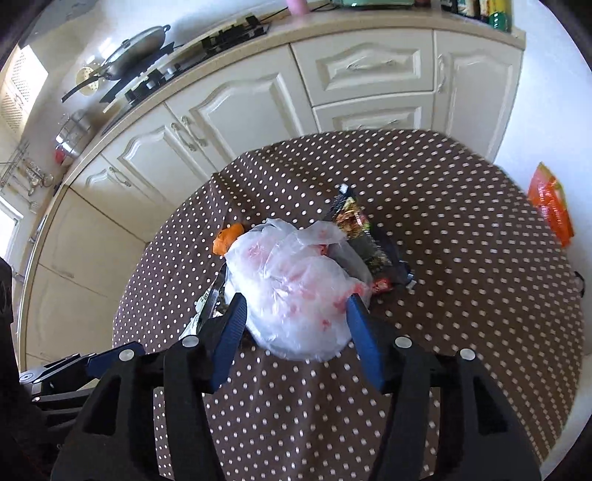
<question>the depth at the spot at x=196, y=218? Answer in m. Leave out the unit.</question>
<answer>0.265</answer>
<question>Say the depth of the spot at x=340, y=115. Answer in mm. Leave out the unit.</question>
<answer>634</answer>
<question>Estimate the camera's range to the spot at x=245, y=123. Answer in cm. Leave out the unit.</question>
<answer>65.0</answer>
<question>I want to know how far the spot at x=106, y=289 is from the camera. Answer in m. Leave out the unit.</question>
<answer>0.908</answer>
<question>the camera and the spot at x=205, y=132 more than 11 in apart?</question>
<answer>Yes.</answer>
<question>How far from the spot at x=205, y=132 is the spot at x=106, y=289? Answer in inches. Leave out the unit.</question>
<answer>39.4</answer>
